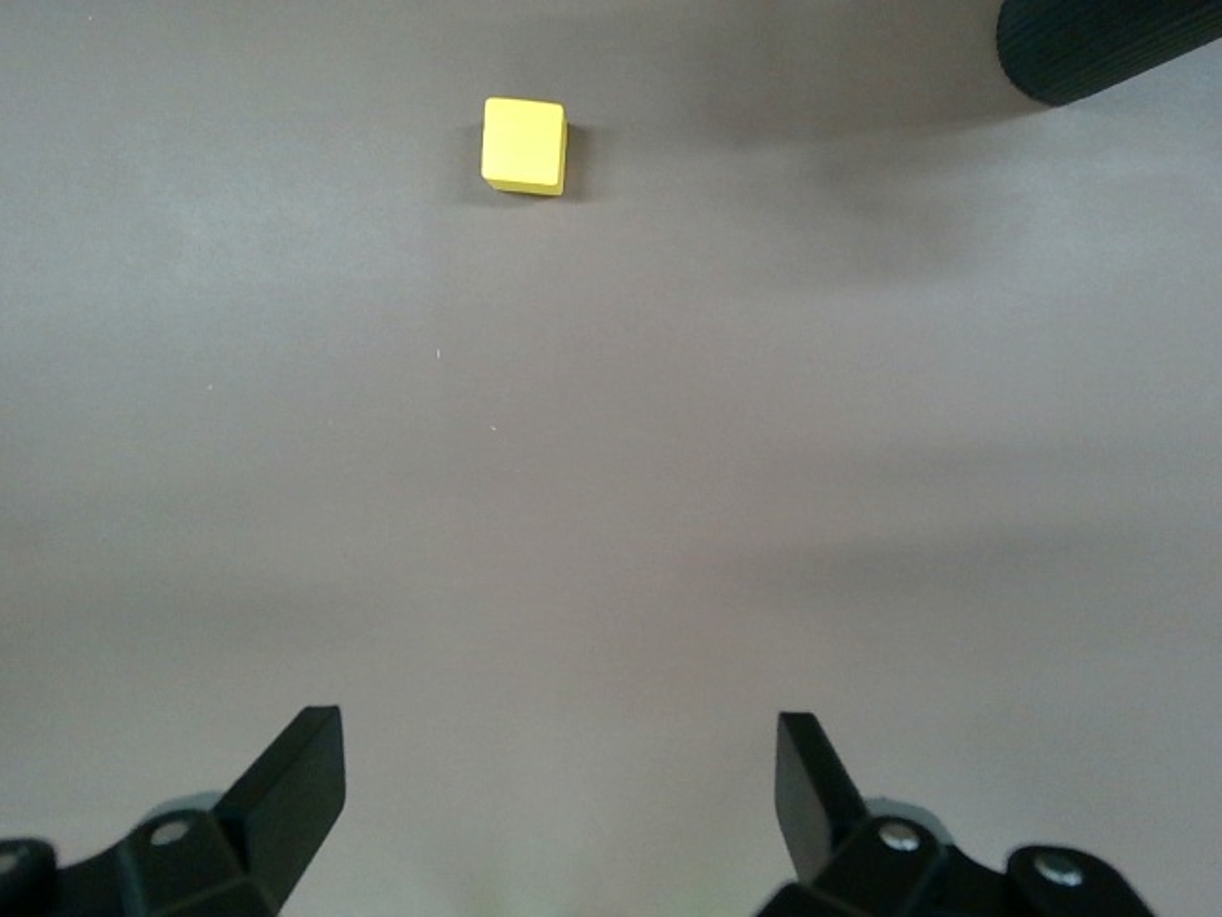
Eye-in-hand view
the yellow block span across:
51 mm
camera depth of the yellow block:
470 mm
